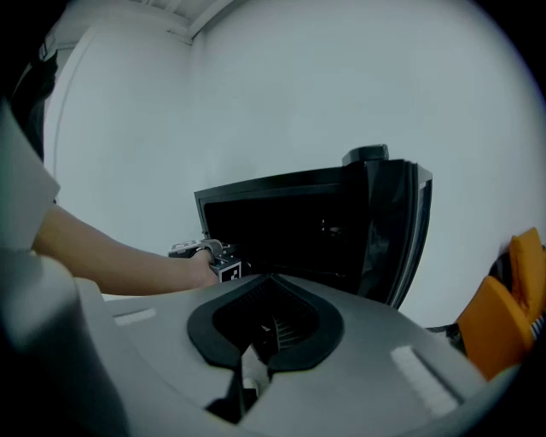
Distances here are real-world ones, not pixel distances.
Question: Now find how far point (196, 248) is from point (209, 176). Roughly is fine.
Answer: ~30 inches

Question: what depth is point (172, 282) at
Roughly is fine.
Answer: ~6 inches

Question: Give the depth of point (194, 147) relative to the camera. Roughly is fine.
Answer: ~31 inches

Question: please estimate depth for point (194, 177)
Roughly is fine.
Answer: ~32 inches

